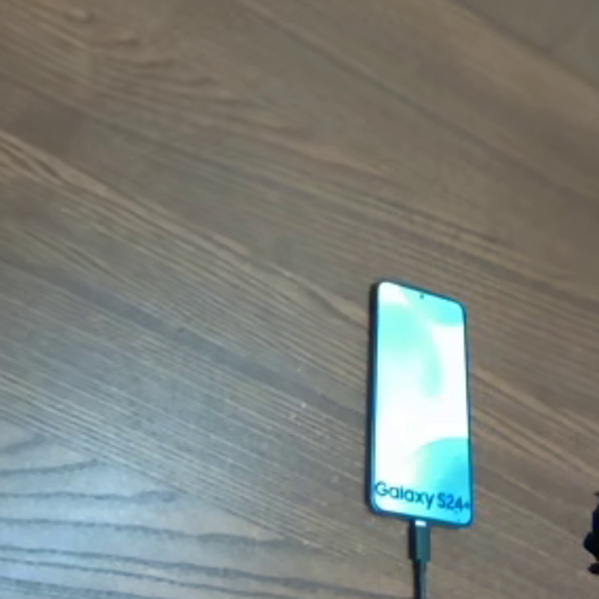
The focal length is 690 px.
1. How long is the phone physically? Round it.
15 centimeters
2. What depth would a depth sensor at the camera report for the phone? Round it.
47 centimeters
